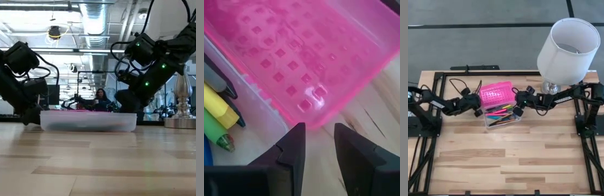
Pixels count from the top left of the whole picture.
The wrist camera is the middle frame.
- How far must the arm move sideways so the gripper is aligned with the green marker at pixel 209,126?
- Roughly 69 mm to the left for the green marker at pixel 209,126.
